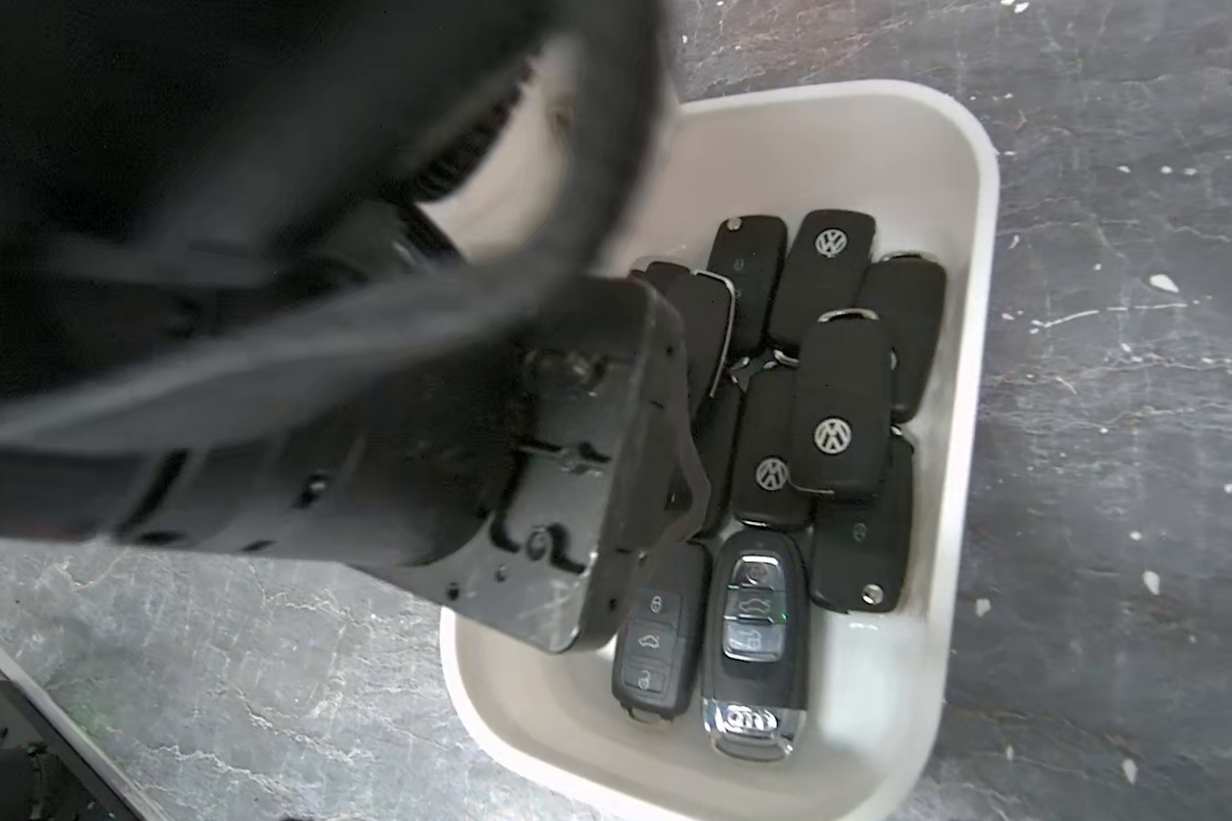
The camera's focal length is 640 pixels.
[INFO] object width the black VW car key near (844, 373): 3 centimeters
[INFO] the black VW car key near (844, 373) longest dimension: 7 centimeters
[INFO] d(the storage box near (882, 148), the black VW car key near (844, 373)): 9 centimeters
